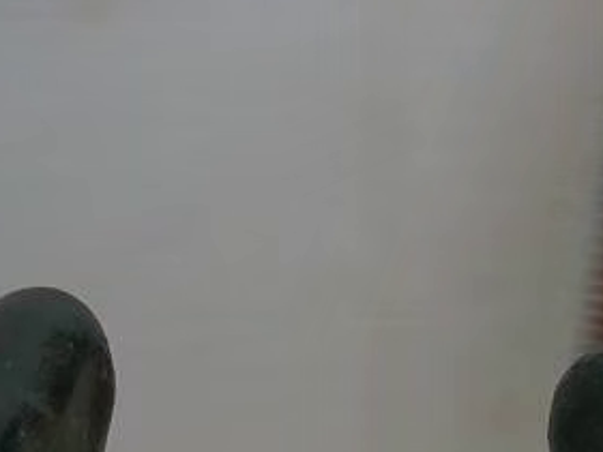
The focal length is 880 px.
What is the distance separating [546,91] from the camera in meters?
0.84

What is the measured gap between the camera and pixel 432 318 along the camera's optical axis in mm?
833

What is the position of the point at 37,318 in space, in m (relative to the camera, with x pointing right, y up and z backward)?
(-0.028, -0.010, -0.092)

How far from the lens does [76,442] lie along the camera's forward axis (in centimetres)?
8.6

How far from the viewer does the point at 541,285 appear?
924 mm

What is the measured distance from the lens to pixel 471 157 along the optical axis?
802 mm

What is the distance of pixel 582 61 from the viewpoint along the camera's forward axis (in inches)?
33.66

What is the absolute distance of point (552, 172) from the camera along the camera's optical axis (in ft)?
2.87

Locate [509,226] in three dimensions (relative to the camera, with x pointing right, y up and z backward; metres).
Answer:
(0.200, -0.002, -0.860)

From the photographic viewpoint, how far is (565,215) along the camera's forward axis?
906 mm

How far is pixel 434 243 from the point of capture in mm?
805

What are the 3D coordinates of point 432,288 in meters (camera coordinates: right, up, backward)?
(0.121, -0.059, -0.820)
